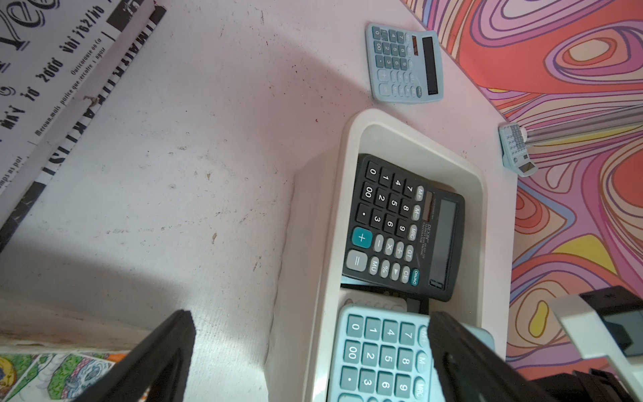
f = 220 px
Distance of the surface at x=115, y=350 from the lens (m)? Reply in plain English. The estimated depth of the surface at x=115, y=350 from the camera is 0.156 m.
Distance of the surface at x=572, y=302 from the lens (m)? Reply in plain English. The estimated depth of the surface at x=572, y=302 from the camera is 0.180 m.
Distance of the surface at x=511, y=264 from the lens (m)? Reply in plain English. The estimated depth of the surface at x=511, y=264 from the camera is 0.636 m.
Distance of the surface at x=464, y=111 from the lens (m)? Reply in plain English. The estimated depth of the surface at x=464, y=111 from the camera is 0.536 m.
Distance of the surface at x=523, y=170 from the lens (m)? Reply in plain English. The estimated depth of the surface at x=523, y=170 from the camera is 0.616 m.
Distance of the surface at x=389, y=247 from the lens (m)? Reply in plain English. The estimated depth of the surface at x=389, y=247 from the camera is 0.234 m.
